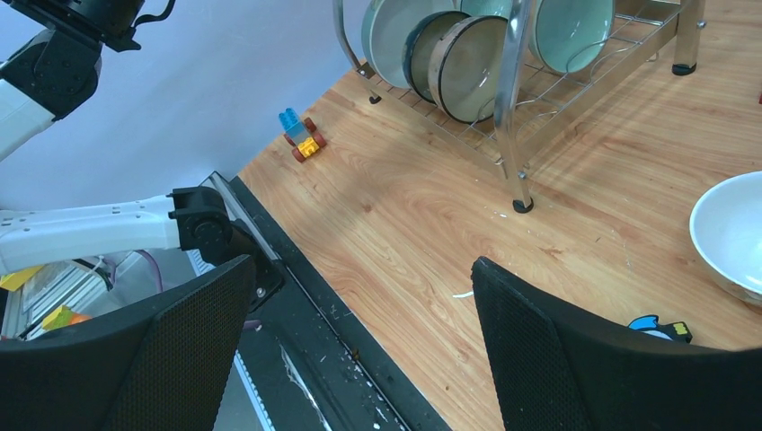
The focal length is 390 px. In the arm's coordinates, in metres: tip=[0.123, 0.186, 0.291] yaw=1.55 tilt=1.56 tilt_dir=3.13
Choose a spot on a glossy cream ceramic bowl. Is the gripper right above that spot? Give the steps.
Glossy cream ceramic bowl: pixel (464, 65)
Where the gripper would land: (504, 416)
Gap right in the image ~ 0.048 m, after correcting for the viewing angle (in raw pixels, the point is left of the landing spot)
Gap up in the image ~ 0.350 m
Image right, in the arm's axes = (cos(yaw), sin(yaw)) = (cos(1.55), sin(1.55)) = (0.021, 1.000)
Image up, in the arm's axes = (-sin(yaw), cos(yaw)) = (-1.000, 0.021)
Move = gap right * image right + gap up * image up = 0.048 * (0.021, 1.000) + 0.350 * (-1.000, 0.021) = (-0.349, 0.055) m
New position = tip + move = (0.123, 0.186) + (-0.349, 0.055) = (-0.226, 0.241) m
Length of the move = sqrt((-0.349)**2 + 0.055**2) = 0.353 m
Lined up (within 0.02 m)? 0.353 >= 0.02, so no
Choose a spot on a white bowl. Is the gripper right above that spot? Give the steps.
White bowl: pixel (726, 215)
Where the gripper would land: (504, 416)
Gap right in the image ~ 0.218 m
Gap up in the image ~ 0.126 m
Image right, in the arm's axes = (cos(yaw), sin(yaw)) = (cos(1.55), sin(1.55)) = (0.021, 1.000)
Image up, in the arm's axes = (-sin(yaw), cos(yaw)) = (-1.000, 0.021)
Move = gap right * image right + gap up * image up = 0.218 * (0.021, 1.000) + 0.126 * (-1.000, 0.021) = (-0.121, 0.221) m
New position = tip + move = (0.123, 0.186) + (-0.121, 0.221) = (0.002, 0.407) m
Length of the move = sqrt((-0.121)**2 + 0.221**2) = 0.252 m
Lined up (within 0.02 m)? 0.252 >= 0.02, so no
